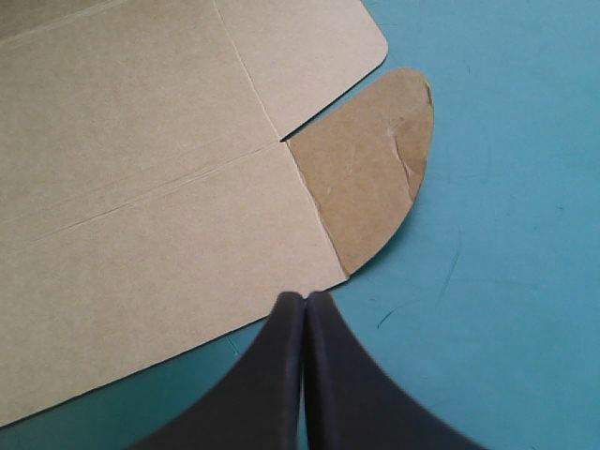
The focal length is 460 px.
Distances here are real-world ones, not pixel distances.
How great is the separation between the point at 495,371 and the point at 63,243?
0.810 feet

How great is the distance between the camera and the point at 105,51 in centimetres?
34.1

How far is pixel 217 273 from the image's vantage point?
26.0 centimetres

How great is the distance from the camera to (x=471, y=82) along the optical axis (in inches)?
11.81

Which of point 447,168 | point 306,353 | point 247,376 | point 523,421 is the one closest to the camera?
point 247,376

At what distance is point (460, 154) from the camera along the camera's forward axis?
27.8 cm

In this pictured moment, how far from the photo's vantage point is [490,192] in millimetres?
266

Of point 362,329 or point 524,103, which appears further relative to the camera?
point 524,103

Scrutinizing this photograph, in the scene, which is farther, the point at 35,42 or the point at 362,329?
the point at 35,42

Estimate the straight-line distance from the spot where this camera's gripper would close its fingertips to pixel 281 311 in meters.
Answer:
0.020

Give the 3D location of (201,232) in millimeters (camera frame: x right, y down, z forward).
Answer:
(-57, 17, 272)

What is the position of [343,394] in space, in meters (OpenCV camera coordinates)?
(0.007, 0.030, 0.074)

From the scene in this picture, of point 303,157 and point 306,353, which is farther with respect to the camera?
point 303,157

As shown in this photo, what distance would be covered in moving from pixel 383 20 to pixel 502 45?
82 millimetres

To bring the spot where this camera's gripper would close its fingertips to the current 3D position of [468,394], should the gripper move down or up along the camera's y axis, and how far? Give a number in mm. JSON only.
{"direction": "down", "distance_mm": 59}

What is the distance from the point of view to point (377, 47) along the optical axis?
31.9cm

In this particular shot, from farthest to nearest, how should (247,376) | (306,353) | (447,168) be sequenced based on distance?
1. (447,168)
2. (306,353)
3. (247,376)

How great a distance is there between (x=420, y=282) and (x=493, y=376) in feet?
0.181

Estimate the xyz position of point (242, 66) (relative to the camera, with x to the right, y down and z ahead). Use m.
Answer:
(-0.039, -0.095, 0.323)

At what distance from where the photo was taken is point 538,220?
0.843 ft

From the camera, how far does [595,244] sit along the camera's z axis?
0.816 ft

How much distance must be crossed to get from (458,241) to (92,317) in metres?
0.205

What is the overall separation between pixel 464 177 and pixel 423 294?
75mm

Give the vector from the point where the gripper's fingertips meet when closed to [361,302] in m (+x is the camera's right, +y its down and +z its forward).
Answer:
(0.032, 0.021, 0.124)

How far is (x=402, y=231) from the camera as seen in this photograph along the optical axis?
261 mm

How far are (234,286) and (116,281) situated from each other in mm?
68

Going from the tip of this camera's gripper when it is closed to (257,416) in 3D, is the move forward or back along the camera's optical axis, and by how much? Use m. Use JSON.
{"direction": "back", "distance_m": 0.056}
